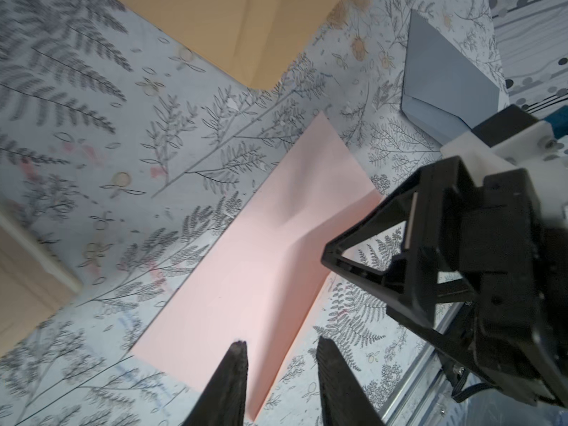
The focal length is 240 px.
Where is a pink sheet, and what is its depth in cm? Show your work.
Position in the image: (247, 296)
Edge pixels: (190, 387), (361, 168)
Apparent span = √((361 − 190)² + (387 − 168)²) = 278 px
Physical span ≈ 22.0 cm
Depth = focal length × physical span ÷ apparent span = 240 × 22.0 ÷ 278 = 19.0 cm
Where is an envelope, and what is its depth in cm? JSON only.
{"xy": [451, 95], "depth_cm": 30.2}
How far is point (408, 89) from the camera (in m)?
0.27
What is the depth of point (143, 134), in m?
0.15
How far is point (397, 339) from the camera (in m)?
0.27
